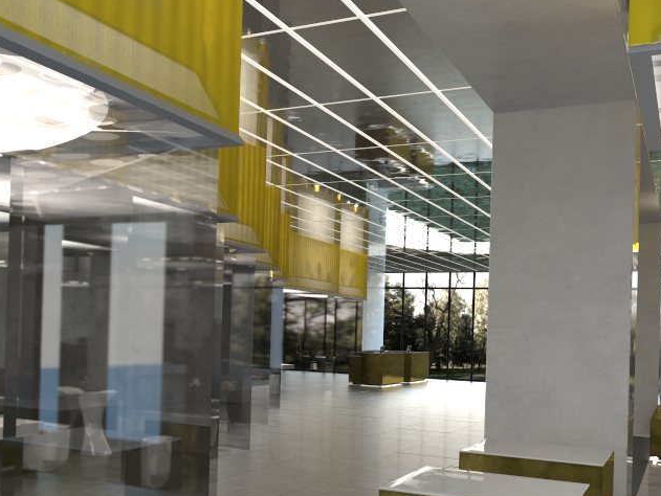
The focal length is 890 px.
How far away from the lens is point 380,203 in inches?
1024

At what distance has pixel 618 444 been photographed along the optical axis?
41.4ft

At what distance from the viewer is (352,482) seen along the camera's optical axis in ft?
47.7

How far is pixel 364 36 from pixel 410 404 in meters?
22.4

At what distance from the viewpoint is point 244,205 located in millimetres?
17098

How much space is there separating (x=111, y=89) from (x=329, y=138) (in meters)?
11.8

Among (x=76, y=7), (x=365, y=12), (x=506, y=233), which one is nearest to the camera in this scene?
(x=76, y=7)

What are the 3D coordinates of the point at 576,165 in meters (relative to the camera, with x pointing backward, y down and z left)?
(-13.09, -1.01, -2.97)

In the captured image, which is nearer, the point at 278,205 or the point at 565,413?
the point at 565,413

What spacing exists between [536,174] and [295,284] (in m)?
20.5

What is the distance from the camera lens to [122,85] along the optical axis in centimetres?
575

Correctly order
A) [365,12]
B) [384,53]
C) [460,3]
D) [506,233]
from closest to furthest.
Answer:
[460,3]
[365,12]
[384,53]
[506,233]

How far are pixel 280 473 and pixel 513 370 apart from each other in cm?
414

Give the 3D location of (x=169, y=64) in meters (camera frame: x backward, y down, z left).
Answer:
(-6.44, -1.31, 1.12)

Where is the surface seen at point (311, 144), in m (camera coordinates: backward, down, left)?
(-17.91, -1.95, 0.39)

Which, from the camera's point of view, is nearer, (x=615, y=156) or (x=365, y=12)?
(x=365, y=12)

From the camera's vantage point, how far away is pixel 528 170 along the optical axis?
522 inches

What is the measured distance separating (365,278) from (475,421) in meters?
15.7

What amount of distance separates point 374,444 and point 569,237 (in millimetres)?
8415

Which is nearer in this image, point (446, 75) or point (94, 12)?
point (94, 12)

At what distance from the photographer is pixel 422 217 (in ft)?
95.8

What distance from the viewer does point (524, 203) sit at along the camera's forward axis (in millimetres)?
13233

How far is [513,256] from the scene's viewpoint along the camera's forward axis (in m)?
13.2
